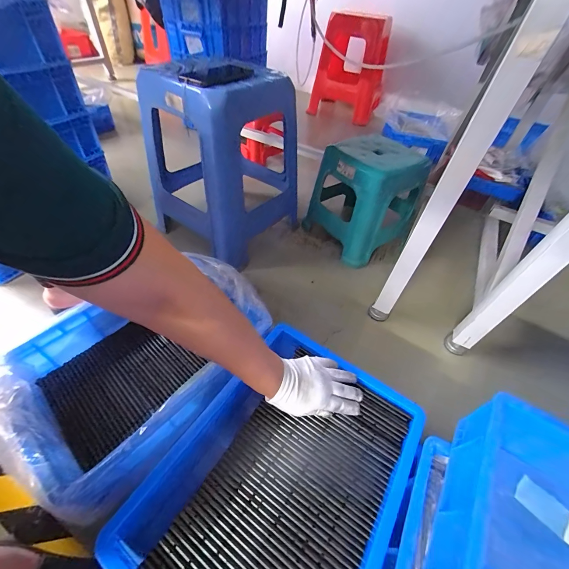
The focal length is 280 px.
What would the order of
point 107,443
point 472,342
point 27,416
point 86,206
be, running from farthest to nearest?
point 472,342 > point 107,443 > point 27,416 > point 86,206

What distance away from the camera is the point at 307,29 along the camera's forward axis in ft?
4.91

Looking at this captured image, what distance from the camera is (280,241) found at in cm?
86.4

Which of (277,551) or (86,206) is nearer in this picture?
(86,206)

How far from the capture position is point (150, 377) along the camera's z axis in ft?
1.91

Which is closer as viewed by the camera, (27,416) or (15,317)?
(27,416)

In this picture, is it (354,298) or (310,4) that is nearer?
(354,298)

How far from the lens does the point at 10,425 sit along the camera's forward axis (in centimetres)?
40.7

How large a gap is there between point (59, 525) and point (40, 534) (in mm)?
25

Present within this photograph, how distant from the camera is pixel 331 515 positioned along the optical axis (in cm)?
38.8

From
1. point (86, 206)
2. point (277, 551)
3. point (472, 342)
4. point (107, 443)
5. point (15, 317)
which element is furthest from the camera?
point (15, 317)

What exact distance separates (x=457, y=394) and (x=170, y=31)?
1.76 m

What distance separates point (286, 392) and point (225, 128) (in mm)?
524

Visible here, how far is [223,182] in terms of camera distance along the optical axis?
65.4 cm

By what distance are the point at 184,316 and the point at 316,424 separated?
306mm

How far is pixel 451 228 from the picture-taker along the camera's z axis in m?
0.94

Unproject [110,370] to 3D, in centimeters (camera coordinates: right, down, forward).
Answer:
(-36.8, 18.0, 58.9)

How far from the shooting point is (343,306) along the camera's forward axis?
776 mm

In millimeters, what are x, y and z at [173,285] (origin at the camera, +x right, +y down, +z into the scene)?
(-105, 1, 266)

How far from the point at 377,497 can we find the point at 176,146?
1329mm

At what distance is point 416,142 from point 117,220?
1434mm

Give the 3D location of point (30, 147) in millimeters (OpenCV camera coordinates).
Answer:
(-173, -93, 191)

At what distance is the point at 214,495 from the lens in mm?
391
